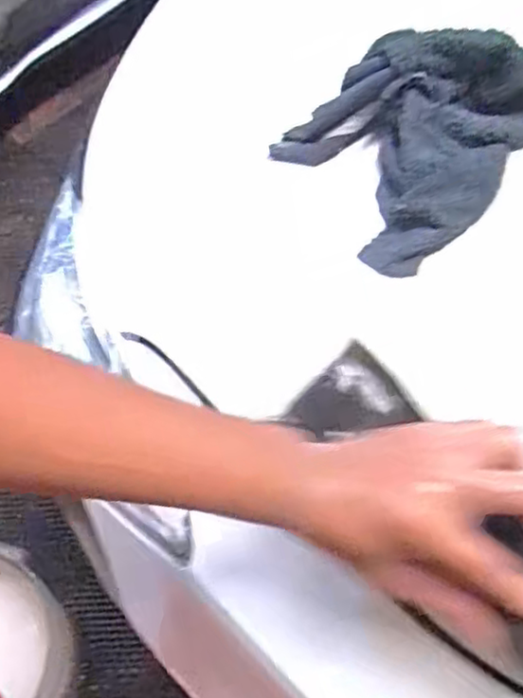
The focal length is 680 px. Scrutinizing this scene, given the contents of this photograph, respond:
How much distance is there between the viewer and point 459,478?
0.344m

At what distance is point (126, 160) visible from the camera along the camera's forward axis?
90.1cm

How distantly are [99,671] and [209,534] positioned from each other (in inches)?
31.06

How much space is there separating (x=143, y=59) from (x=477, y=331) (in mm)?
584

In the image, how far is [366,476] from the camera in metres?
0.363

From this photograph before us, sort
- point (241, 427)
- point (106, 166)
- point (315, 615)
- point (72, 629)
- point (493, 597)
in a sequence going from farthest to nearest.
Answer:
point (72, 629)
point (106, 166)
point (315, 615)
point (241, 427)
point (493, 597)

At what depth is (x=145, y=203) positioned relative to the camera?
0.954 m

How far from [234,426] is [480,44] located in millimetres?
355

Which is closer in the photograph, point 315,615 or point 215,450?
point 215,450

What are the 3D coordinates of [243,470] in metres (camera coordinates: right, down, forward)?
(-0.010, 0.067, 0.369)

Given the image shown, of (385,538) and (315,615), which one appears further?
(315,615)

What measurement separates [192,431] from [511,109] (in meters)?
0.375

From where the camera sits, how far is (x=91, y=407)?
342 mm

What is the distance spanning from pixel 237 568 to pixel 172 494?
0.173 m

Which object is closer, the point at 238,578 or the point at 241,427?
the point at 241,427

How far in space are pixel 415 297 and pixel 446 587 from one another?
0.714 m

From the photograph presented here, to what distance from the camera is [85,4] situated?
1.817 m

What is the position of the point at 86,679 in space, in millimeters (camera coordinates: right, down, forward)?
(-305, 576, 1151)

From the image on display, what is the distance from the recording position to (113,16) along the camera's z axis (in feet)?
6.293

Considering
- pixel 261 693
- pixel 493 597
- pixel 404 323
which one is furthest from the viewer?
pixel 404 323

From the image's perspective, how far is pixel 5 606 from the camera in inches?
44.94

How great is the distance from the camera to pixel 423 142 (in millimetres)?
540

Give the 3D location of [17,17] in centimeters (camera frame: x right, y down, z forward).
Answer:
(-57.1, -77.3, 165.1)
